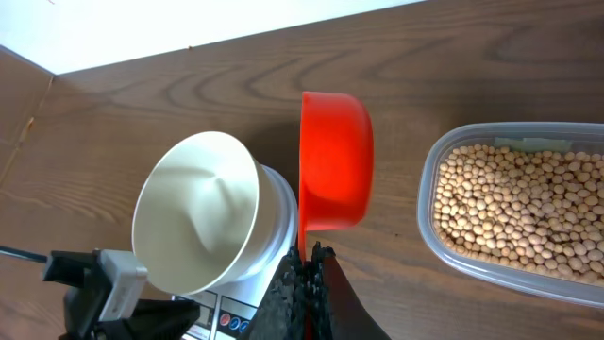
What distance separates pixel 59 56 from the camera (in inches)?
29.28

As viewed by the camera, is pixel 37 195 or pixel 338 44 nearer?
pixel 338 44

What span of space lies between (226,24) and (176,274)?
1.302 feet

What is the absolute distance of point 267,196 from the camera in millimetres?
298

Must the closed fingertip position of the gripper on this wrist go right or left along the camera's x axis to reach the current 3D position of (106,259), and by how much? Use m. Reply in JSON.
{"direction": "left", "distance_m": 0.147}

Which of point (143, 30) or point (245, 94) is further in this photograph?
point (143, 30)

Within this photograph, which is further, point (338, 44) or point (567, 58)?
point (338, 44)

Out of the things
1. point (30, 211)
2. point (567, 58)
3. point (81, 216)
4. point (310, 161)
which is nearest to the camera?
point (310, 161)

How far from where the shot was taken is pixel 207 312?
1.169ft

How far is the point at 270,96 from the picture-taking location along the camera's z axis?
455mm

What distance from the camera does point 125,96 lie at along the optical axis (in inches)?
25.31

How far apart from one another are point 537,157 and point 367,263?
175 mm

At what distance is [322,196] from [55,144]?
0.851 meters

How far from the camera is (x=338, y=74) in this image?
0.413m

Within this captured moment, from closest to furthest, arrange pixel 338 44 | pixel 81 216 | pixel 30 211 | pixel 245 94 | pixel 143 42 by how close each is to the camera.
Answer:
1. pixel 338 44
2. pixel 245 94
3. pixel 81 216
4. pixel 143 42
5. pixel 30 211

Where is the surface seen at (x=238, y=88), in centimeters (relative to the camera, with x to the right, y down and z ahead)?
(-9.8, -12.9, 49.3)

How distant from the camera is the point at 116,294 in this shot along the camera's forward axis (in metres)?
0.219

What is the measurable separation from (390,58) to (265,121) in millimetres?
187

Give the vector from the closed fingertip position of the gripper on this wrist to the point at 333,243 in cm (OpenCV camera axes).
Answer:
(3.8, 4.7, 24.2)

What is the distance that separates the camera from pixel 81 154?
0.644 m

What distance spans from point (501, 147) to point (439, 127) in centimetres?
8.9

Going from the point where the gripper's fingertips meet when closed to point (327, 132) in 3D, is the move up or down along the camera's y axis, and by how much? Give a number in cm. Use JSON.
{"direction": "up", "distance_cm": 4.6}

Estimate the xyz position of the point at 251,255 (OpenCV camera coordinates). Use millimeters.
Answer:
(-44, 81, 286)

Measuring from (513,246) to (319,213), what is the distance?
0.200 meters

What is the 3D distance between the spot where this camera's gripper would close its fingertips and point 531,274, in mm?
197

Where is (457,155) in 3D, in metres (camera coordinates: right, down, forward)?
(0.132, -0.011, 0.254)

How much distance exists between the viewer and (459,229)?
0.779 ft
